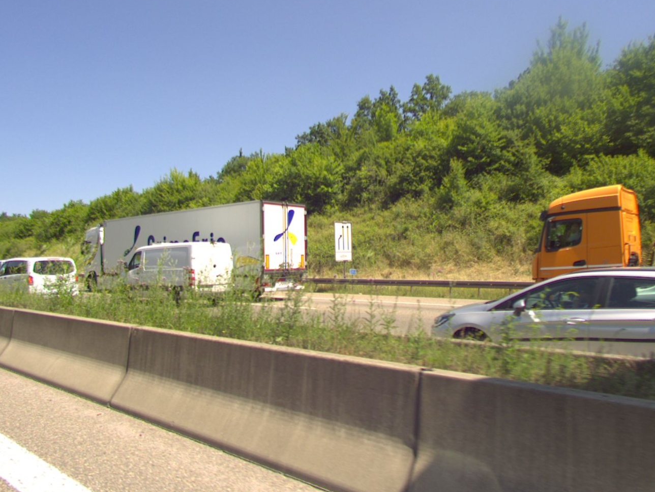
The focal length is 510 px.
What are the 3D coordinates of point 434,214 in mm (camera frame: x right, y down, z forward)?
(6544, -1867, 31191)

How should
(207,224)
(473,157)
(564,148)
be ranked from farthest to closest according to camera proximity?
(473,157), (564,148), (207,224)

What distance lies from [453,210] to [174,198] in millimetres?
36381

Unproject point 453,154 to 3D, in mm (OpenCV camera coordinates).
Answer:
(8725, -6190, 35465)

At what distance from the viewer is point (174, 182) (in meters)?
58.2

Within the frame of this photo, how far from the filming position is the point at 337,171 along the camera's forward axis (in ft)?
138

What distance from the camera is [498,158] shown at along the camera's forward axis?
33.2 metres

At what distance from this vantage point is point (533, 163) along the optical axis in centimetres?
2993

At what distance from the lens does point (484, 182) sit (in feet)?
108

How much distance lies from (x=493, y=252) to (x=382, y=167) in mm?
15495

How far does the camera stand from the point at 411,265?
29023 mm

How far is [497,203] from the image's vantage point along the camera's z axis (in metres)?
30.3

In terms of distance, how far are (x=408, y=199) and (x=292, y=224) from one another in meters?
17.2

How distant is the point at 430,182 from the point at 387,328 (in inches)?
973

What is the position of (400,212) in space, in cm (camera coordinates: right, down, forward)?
(491, -218, 3430)

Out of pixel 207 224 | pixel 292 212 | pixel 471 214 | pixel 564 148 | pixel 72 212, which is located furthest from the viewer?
pixel 72 212

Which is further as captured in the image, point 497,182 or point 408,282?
point 497,182

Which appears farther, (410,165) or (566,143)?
(410,165)

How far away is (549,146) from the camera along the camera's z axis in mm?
32683

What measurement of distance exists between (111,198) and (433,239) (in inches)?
2068

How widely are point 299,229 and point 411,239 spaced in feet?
37.8

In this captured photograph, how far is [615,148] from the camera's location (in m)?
31.5
